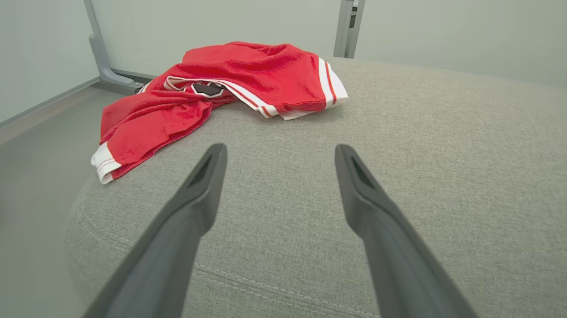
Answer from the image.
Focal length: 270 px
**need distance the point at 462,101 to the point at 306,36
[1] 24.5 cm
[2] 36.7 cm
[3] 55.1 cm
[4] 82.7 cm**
3

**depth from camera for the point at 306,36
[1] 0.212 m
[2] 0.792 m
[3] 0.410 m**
2

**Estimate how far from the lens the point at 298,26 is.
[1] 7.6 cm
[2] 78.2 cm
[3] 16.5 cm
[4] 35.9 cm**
2

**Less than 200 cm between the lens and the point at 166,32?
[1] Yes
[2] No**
1

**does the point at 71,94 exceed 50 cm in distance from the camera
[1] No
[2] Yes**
2

